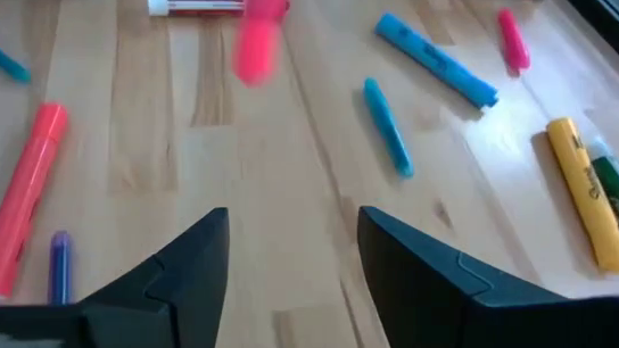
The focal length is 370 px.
If the pink marker located at (516, 51) and the yellow marker located at (612, 250) were slid sideways until both sat on one line of sight from the camera, which would be hidden behind the other, the pink marker located at (516, 51) or the yellow marker located at (612, 250)? -> the pink marker
If the photo were rotated 180 degrees, would the pink marker located at (516, 51) be to the right or left of the green marker located at (612, 173)? -> right
If the green marker located at (612, 173) were moved halfway toward the pink marker located at (516, 51), would it then be right of the pink marker located at (516, 51) in the camera's view? -> yes
In a re-render with exponential distance fog, which would show stronger contrast, the pink marker located at (516, 51) or the yellow marker located at (612, 250)? -> the yellow marker
